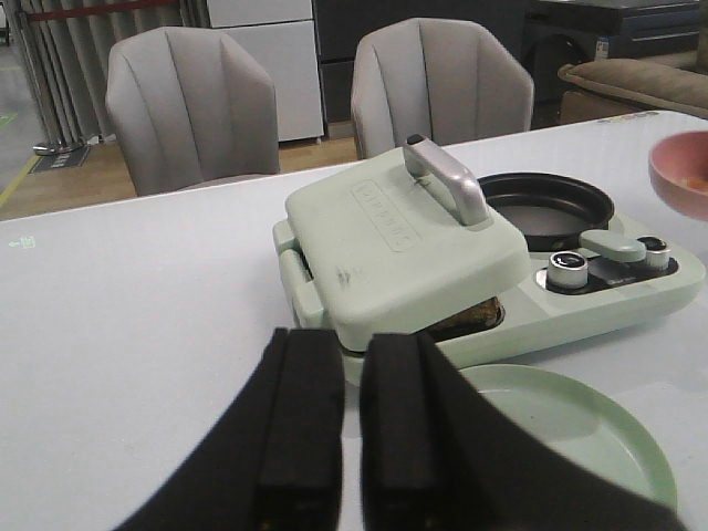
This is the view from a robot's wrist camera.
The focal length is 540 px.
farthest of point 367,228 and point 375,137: Point 375,137.
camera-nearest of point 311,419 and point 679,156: Point 311,419.
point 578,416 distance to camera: 16.5 inches.
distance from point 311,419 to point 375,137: 51.9 inches.
